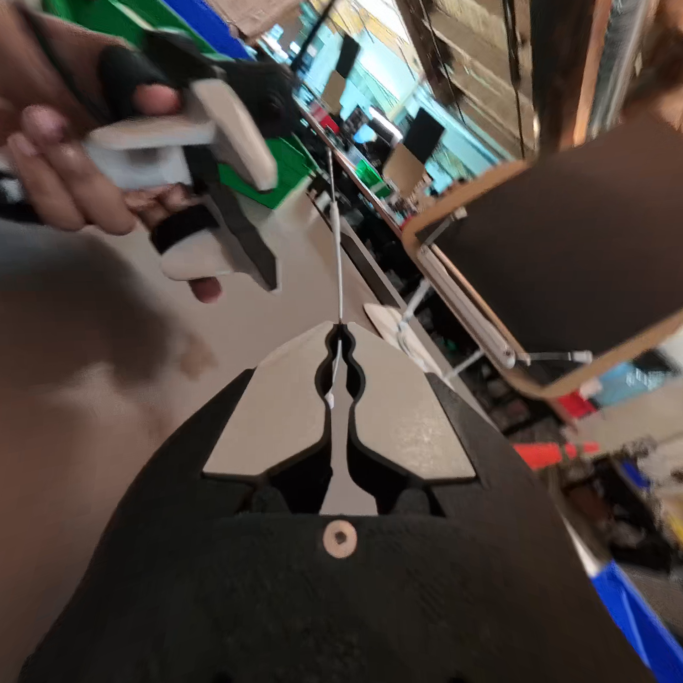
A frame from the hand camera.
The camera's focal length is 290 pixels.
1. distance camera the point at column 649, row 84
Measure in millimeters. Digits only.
3092
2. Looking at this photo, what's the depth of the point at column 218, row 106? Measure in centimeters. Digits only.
11.5
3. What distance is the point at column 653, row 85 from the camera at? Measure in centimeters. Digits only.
307.6
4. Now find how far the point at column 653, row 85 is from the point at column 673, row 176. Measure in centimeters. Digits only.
464.6
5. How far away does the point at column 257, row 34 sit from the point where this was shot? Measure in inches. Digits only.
35.1
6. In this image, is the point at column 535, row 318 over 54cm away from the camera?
no
